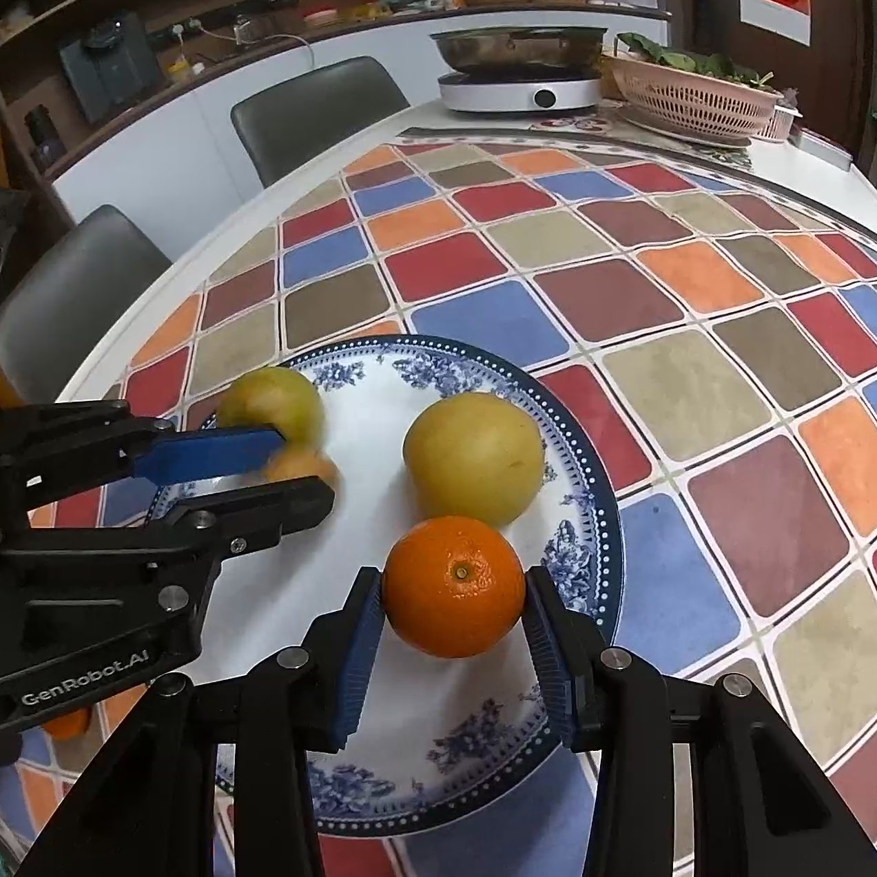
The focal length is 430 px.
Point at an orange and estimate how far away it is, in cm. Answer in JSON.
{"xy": [452, 585], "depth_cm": 10.2}
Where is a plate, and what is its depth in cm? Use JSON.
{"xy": [448, 734], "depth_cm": 11.9}
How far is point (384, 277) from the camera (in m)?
0.26
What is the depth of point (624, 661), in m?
0.07
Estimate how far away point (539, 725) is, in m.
0.11
